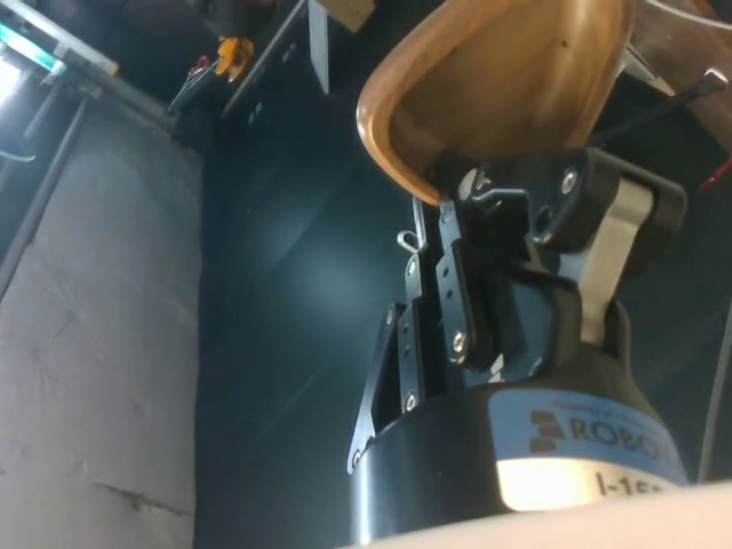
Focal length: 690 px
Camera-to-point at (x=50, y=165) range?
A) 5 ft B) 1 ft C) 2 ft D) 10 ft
D
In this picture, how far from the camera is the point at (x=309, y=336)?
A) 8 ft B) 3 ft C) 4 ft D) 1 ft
A
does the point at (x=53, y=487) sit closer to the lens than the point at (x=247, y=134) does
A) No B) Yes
B
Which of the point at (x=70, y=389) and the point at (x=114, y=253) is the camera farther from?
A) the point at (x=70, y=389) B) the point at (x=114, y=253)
B
